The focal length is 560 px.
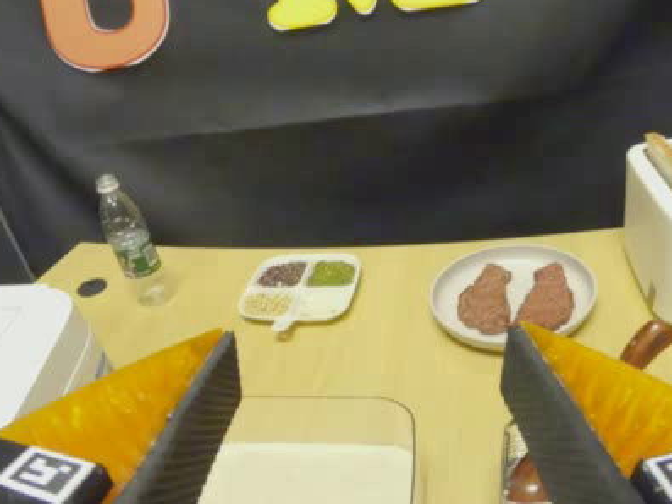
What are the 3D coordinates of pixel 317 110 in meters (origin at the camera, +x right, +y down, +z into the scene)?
(-0.032, -0.264, 0.877)

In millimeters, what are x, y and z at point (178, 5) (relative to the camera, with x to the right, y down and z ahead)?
(-277, -461, 815)

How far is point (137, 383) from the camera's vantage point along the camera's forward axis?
0.408 feet

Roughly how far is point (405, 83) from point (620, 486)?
0.830 m

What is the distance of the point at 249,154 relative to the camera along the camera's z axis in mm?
934

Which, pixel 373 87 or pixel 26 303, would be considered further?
pixel 373 87

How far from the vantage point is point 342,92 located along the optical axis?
2.801 feet

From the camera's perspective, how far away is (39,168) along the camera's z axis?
40.22 inches

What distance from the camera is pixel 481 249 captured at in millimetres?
717

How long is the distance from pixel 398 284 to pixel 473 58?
1.348ft

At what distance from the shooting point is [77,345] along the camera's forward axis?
49.7cm

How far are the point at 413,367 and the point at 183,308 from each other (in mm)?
360

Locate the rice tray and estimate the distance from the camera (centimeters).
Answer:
(307,493), 43.8 centimeters

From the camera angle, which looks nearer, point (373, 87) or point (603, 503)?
point (603, 503)

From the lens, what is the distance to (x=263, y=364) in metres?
0.651

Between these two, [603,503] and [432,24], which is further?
[432,24]

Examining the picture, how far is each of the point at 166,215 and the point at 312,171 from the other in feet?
1.035

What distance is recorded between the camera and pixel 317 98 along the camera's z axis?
2.847 feet
